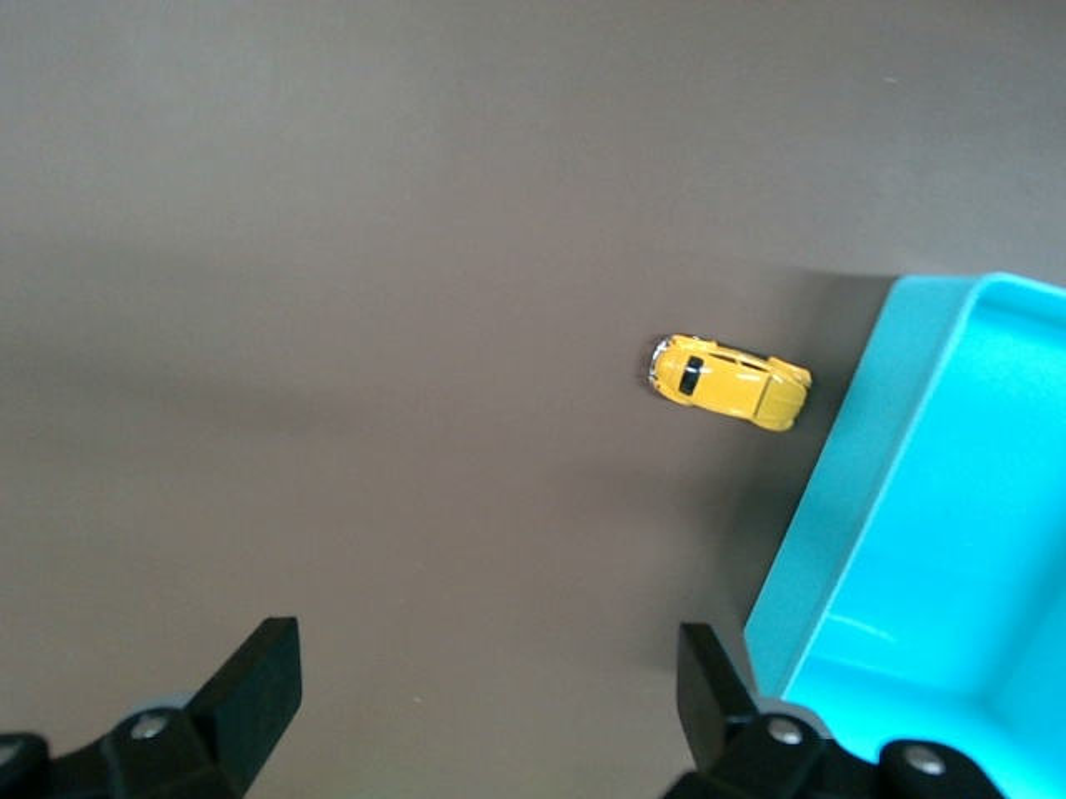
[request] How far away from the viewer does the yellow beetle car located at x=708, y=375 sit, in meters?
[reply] 0.422 m
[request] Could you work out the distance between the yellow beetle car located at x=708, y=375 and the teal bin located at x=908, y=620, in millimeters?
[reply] 279 mm
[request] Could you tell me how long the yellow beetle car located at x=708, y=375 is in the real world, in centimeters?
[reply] 10.7 cm
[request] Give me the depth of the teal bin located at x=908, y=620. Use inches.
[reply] 20.0 in
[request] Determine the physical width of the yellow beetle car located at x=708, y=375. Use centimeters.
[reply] 4.3 cm
